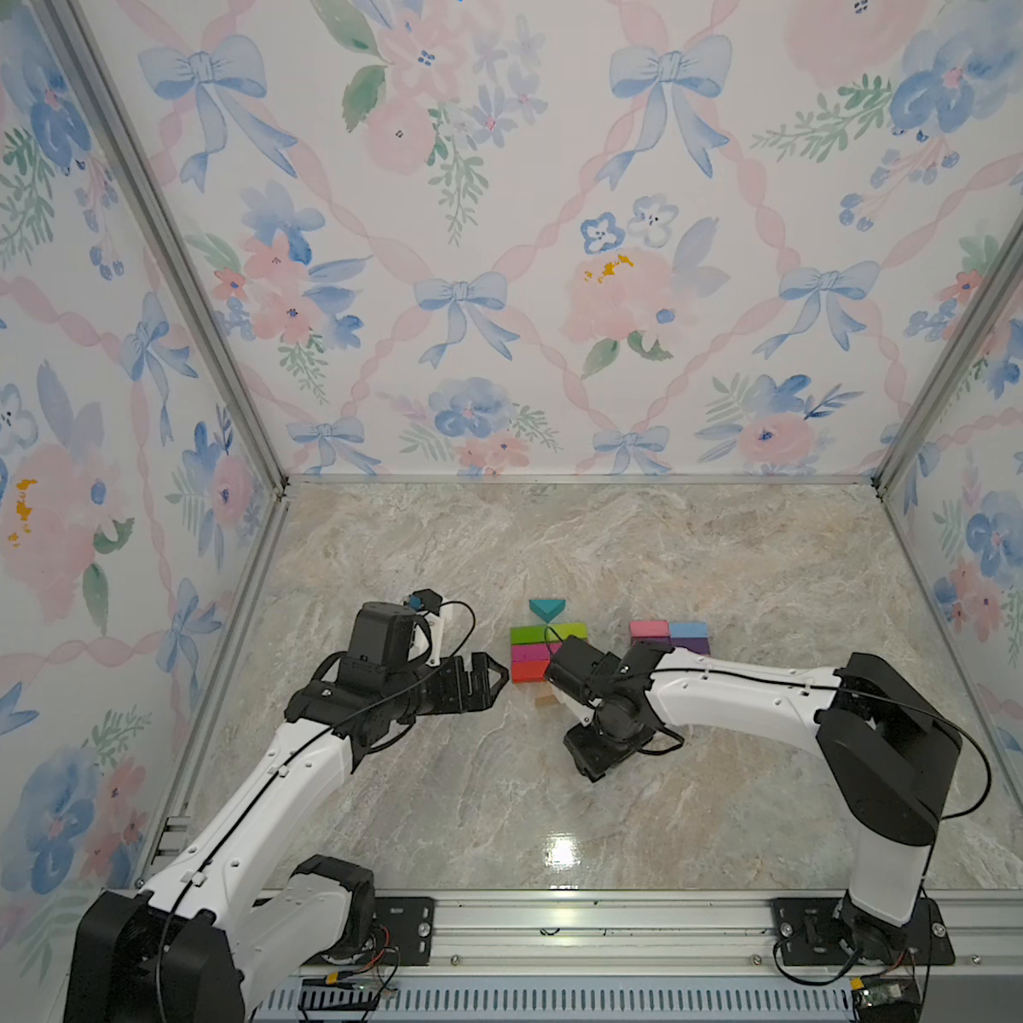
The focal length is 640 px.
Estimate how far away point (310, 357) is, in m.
1.066
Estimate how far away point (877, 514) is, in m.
1.185
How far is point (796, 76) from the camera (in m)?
0.767
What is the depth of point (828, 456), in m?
1.233
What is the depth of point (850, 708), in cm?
52.6
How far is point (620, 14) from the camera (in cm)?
72.5
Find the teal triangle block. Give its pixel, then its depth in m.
(546, 609), 1.023 m
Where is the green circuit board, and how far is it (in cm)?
(892, 994), 74.4 cm
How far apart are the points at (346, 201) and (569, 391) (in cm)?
44.8
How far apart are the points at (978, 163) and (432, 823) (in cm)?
112.5
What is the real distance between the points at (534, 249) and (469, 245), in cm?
9.4
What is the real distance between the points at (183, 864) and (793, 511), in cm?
107.0
